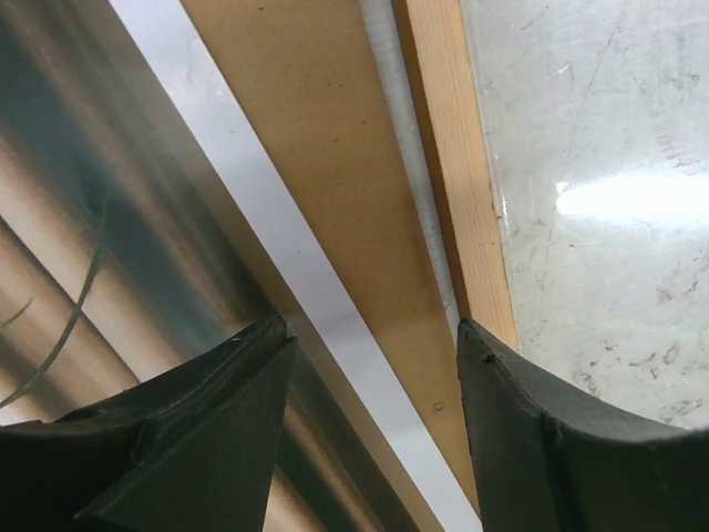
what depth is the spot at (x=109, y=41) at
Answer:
The depth is 13.9 centimeters.
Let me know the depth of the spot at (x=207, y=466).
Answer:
The depth is 8.6 centimeters.
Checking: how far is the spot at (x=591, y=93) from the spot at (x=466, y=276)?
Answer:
Roughly 7.7 centimeters.
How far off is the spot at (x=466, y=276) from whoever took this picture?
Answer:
The camera is 17.3 centimeters from the spot at (x=466, y=276).
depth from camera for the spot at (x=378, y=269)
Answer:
That's 17.3 centimeters.
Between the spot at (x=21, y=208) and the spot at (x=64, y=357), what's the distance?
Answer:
That's roughly 5.2 centimeters.
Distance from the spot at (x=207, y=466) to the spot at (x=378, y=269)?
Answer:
approx 10.0 centimeters
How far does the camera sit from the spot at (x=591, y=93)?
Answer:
I'd estimate 16.1 centimeters.
